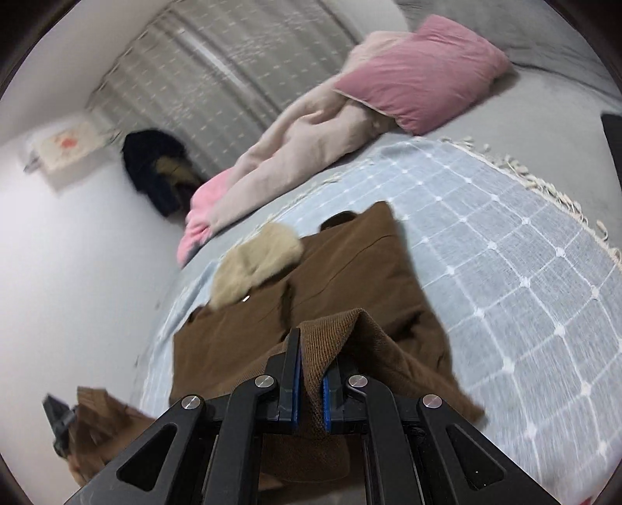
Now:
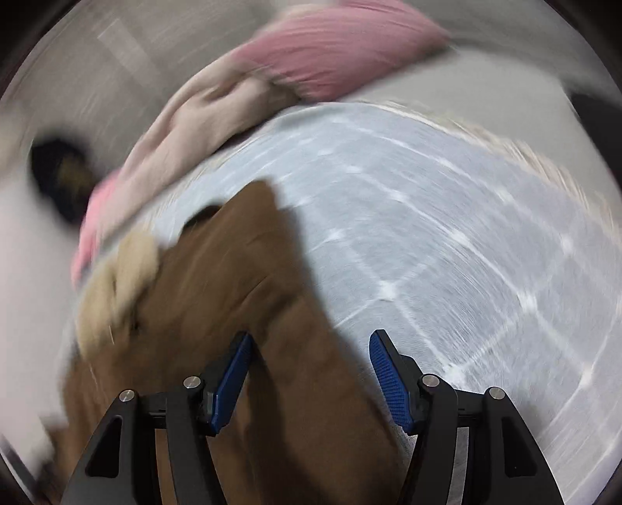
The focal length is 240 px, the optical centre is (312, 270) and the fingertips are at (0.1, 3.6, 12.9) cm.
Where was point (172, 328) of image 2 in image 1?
[323, 293]
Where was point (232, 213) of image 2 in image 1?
[367, 221]
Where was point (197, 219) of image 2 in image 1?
[333, 221]
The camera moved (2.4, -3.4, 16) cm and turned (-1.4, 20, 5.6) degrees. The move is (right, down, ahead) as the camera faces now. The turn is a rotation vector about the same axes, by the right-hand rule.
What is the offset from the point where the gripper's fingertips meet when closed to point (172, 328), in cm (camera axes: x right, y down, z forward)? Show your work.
In image 1: (323, 293)
Lens distortion: too large to triangulate
Estimated depth: about 18.8 cm
Right of the camera: about -12.8 cm
Down from the camera: about 5.3 cm
From the fingertips = (right, down, depth) - fingertips = (-12.8, 5.3, 18.8) - (0.1, 3.6, 12.9) = (-12.9, 1.7, 5.9) cm
Would the fingertips close on that exact spot? no
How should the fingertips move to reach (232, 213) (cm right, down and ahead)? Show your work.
In image 1: (367, 221)
Lens distortion: too large to triangulate
Estimated depth: about 22.6 cm
Right of the camera: about -8.0 cm
Down from the camera: about -5.7 cm
From the fingertips = (right, down, depth) - fingertips = (-8.0, -5.7, 22.6) - (0.1, 3.6, 12.9) = (-8.1, -9.3, 9.7) cm
Would the fingertips close on that exact spot? no
